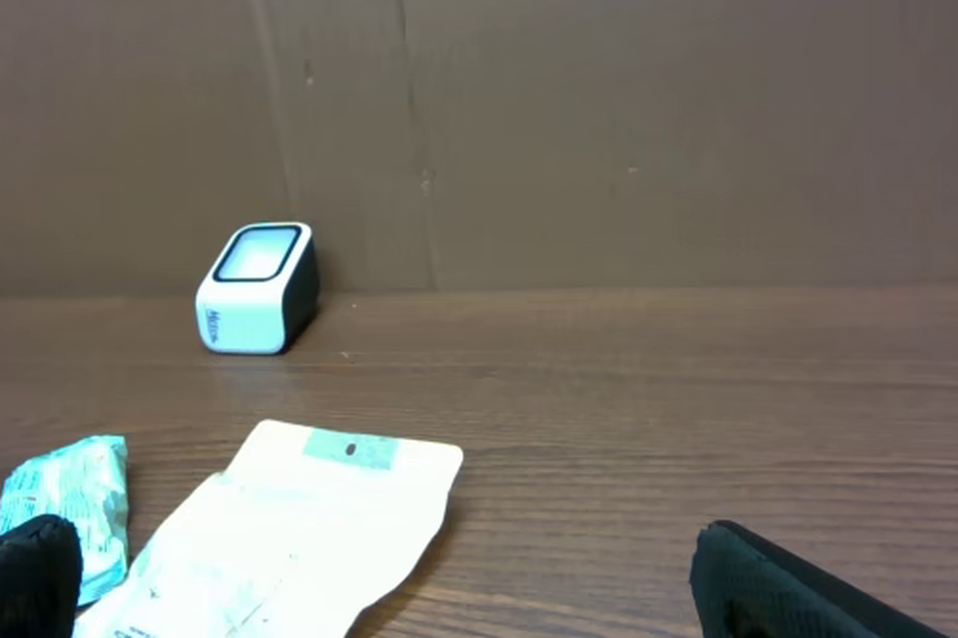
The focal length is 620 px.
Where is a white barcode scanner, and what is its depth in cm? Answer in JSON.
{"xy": [259, 290], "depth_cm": 54.7}
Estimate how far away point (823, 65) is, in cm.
47.4
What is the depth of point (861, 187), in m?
0.504
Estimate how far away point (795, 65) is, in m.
0.478
